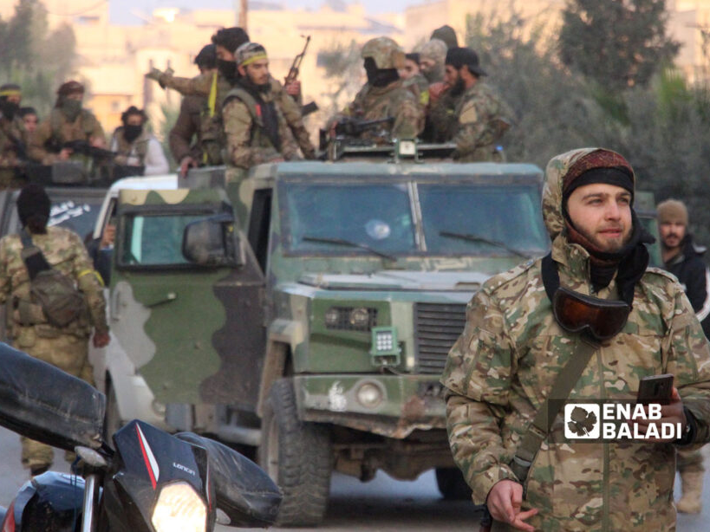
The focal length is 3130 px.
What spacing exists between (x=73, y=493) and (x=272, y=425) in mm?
9433

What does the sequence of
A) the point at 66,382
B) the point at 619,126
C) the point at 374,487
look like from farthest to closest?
the point at 619,126 > the point at 374,487 > the point at 66,382

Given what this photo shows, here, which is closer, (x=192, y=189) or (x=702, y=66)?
(x=192, y=189)

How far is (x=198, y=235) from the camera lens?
55.3 feet

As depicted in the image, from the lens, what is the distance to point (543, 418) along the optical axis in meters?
7.47

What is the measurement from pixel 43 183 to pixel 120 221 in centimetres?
985

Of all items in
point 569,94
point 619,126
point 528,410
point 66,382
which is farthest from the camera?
point 569,94

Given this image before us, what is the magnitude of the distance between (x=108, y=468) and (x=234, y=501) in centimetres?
58

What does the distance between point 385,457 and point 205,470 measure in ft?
33.8

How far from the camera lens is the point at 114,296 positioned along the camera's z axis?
18.3 meters

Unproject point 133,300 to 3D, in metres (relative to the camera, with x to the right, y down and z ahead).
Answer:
(-1.27, 0.20, 17.99)

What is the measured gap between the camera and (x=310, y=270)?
17.4 meters

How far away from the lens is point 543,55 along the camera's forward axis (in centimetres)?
5839

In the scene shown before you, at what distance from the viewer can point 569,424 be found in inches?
290

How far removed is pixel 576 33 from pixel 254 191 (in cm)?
3212

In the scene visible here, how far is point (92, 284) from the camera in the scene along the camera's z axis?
18851 millimetres

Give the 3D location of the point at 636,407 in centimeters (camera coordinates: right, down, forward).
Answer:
(64, 32, 712)

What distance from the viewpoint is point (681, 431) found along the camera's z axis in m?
7.15

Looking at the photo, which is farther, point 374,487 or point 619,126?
point 619,126

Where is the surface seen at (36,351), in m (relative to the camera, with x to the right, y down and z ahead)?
(-1.91, 0.51, 18.87)

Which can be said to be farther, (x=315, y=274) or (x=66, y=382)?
(x=315, y=274)

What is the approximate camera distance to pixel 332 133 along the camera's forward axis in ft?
65.2

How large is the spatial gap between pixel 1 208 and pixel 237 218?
8281 mm
